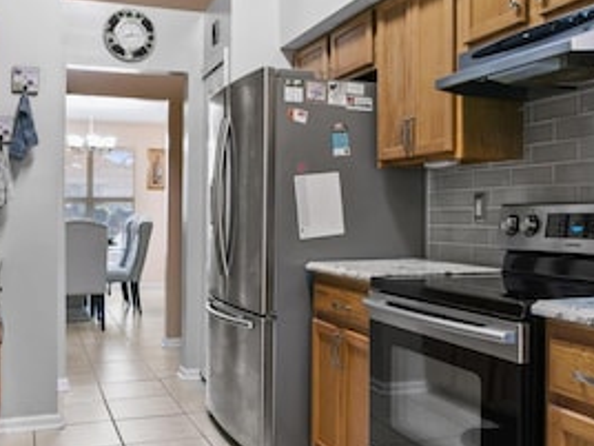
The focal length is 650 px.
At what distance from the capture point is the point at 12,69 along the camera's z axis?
332cm

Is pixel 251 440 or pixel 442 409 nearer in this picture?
pixel 442 409

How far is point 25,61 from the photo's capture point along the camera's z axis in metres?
3.34

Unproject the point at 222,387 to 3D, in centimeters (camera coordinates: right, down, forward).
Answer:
(-37, 80, 318)

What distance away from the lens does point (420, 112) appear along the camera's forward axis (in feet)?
8.82

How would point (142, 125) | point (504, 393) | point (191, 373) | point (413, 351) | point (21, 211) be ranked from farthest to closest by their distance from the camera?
point (142, 125) → point (191, 373) → point (21, 211) → point (413, 351) → point (504, 393)

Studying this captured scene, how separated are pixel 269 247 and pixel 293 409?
0.71 m

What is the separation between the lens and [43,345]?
132 inches

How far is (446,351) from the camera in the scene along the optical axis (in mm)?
1867

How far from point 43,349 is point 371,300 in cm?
194

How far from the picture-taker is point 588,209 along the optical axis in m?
2.17

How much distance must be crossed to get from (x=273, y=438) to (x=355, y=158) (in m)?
1.28

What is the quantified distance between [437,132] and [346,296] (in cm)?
74

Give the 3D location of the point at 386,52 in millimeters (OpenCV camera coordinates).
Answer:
(396, -764, 2930)

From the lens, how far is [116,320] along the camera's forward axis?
669 centimetres

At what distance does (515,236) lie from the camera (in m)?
2.48

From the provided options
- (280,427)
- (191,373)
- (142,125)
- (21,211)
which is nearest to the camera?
(280,427)

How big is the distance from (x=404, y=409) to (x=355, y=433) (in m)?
0.48

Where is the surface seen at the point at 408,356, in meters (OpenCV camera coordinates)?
(0.35, 0.42, 2.06)

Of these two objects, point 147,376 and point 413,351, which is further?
point 147,376

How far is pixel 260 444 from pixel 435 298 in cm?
129

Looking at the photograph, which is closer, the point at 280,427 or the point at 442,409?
the point at 442,409

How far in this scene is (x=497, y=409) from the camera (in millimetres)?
1663
